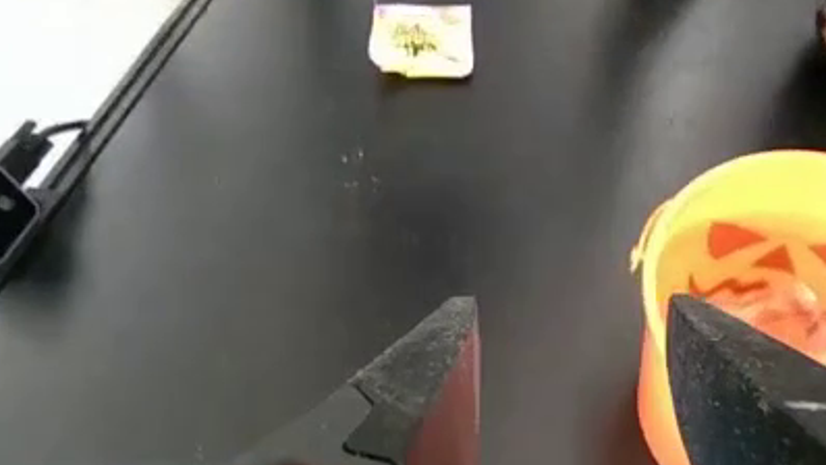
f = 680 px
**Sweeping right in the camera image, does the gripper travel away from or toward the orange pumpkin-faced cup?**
toward

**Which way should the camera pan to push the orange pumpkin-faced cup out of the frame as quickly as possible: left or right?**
left

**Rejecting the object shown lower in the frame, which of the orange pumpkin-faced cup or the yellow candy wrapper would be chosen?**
the yellow candy wrapper

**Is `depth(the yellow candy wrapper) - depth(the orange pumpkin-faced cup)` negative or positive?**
positive

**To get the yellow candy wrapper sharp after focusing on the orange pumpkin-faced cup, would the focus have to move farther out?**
yes

